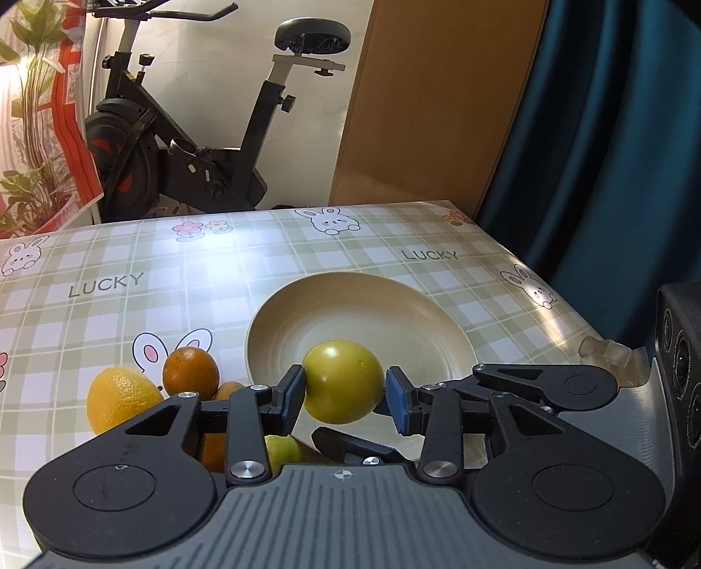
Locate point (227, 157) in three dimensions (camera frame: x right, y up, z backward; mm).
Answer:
(-364, 436, -923)

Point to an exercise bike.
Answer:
(208, 175)

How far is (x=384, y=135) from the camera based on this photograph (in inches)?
22.08

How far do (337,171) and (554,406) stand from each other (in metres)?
0.592

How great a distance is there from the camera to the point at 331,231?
1.432 ft

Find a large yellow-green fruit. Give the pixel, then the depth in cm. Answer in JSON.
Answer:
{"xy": [343, 381], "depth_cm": 14.0}

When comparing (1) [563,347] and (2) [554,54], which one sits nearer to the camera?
(1) [563,347]

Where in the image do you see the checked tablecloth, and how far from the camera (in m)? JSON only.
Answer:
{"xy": [132, 279], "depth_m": 0.295}

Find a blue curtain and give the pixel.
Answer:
(614,152)

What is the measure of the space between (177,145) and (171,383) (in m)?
0.735

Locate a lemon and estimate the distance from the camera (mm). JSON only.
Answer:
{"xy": [118, 401], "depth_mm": 154}

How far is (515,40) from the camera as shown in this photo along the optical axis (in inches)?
15.63

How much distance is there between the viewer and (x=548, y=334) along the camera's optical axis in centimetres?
35.4

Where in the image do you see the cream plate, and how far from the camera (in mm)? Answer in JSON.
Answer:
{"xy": [394, 301], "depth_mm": 322}

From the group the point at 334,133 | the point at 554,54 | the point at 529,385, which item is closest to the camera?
the point at 529,385

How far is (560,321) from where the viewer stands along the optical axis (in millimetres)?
382

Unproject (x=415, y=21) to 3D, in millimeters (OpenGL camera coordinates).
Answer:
(124, 474, -408)

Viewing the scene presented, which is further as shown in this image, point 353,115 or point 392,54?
point 353,115

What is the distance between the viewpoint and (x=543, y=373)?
0.150 m

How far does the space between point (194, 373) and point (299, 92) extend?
3.952 ft

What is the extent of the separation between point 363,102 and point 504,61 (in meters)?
0.283

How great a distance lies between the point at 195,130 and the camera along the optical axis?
1.108m

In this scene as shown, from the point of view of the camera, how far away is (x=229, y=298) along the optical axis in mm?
307
